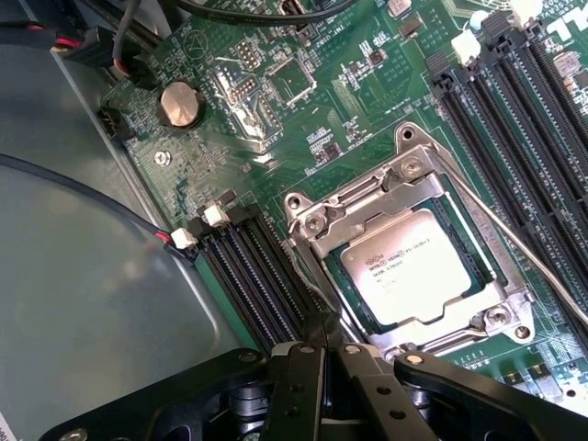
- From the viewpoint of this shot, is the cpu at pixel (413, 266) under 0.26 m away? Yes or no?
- Yes.
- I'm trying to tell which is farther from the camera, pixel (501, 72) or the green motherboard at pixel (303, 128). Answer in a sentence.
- Of the pair pixel (501, 72) and the green motherboard at pixel (303, 128), the one farther out is the green motherboard at pixel (303, 128).
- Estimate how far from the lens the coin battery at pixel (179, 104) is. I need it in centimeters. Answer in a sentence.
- The coin battery at pixel (179, 104) lies at roughly 16.6 cm from the camera.
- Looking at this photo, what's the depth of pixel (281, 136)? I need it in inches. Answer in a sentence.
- Looking through the camera, pixel (281, 136) is about 6.3 in away.
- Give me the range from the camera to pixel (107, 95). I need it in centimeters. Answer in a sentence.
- The distance between the lens and pixel (107, 95) is 18.0 cm.
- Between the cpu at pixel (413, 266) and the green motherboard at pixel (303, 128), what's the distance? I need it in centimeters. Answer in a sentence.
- Measured in 3D, the distance from the cpu at pixel (413, 266) to the green motherboard at pixel (303, 128) is 7.5 cm.
